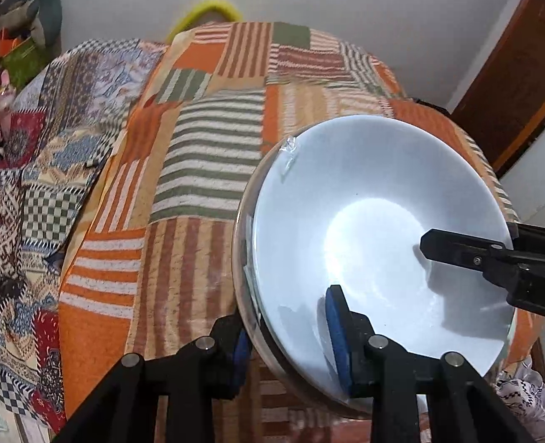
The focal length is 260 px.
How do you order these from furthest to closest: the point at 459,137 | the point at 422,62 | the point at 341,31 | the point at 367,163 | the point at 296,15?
the point at 422,62 → the point at 341,31 → the point at 296,15 → the point at 459,137 → the point at 367,163

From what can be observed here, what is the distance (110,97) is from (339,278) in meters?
0.672

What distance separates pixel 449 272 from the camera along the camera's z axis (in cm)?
12.9

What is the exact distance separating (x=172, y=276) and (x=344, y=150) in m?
0.173

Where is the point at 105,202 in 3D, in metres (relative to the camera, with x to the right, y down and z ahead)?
(-0.222, -0.026, 0.289)

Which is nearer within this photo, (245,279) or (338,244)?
(245,279)

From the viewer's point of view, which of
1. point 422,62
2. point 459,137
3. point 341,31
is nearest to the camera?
point 459,137

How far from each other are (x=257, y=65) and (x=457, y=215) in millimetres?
590

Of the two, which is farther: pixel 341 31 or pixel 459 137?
pixel 341 31

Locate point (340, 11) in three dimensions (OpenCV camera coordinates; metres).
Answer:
(0.367, -1.254, 1.106)

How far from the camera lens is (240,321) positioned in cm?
8.8

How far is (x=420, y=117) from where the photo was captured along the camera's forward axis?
0.395 m

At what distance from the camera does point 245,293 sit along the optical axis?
87 millimetres

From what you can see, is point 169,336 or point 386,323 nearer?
point 386,323

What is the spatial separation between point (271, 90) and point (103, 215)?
30.9cm

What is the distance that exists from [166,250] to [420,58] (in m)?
2.125

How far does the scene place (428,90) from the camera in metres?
1.715

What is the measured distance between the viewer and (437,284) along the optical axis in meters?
0.132

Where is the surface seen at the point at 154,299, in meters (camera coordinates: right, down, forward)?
(-0.104, 0.066, 0.200)

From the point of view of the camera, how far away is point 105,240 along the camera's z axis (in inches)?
9.96

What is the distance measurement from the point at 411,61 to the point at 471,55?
68.1 centimetres

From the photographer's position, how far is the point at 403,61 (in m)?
1.459

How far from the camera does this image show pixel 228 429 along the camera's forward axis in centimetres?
14.8
